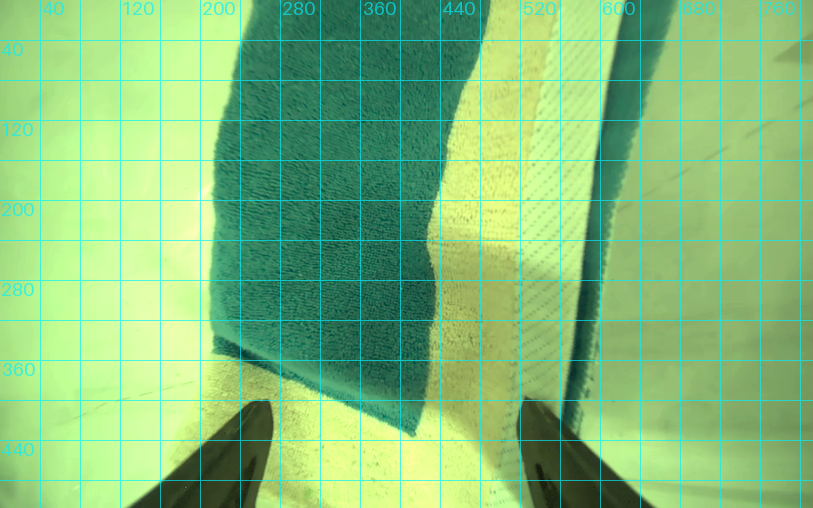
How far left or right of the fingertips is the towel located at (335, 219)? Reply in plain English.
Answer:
27 mm to the left, roughly.
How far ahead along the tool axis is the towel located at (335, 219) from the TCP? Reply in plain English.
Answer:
Looks like 48 mm.
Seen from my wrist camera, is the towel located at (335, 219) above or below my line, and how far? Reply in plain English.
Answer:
Looks like 48 mm up.
